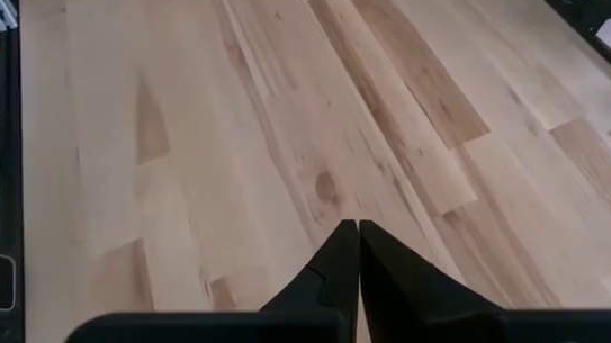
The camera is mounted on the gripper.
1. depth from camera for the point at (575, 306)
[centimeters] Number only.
24.0
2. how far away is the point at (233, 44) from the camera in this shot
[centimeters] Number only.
38.4
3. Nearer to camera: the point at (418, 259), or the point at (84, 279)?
point at (418, 259)
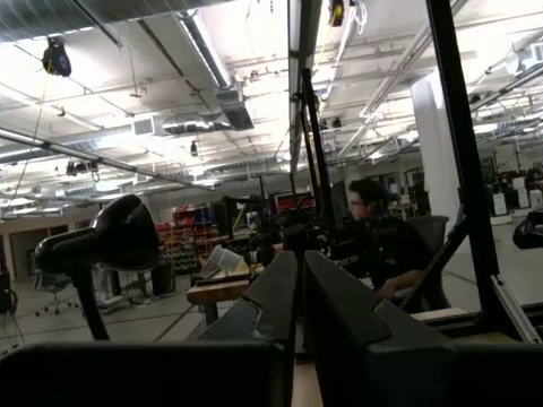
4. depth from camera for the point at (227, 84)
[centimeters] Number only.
430.8
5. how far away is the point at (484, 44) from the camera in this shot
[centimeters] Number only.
441.9
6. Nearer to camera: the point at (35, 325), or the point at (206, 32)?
point at (206, 32)
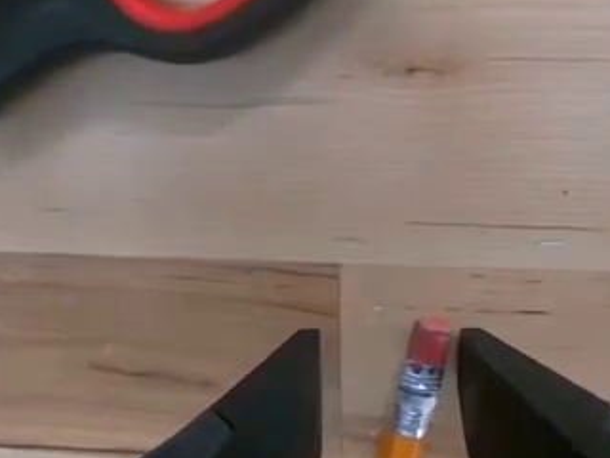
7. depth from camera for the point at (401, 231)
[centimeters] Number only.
10.4
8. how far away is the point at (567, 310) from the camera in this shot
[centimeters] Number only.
10.1
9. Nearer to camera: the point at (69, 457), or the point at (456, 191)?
point at (456, 191)
